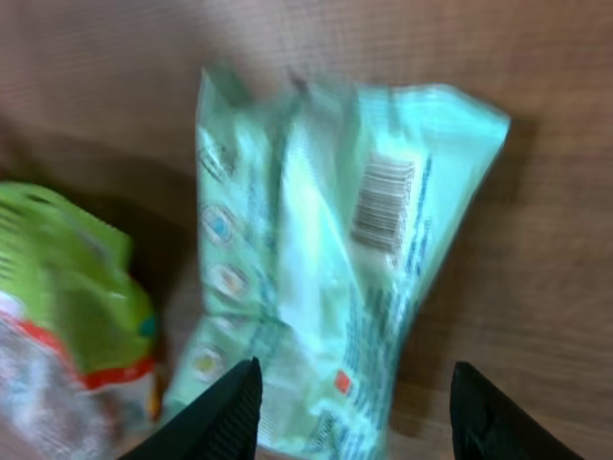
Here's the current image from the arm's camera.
> fingertips to the green snack bag at column 342, row 168, forward component along the tool axis only?
3.0 cm.
> side-to-side offset of the green snack bag at column 342, row 168 from fingertips
Left by 0.3 cm.
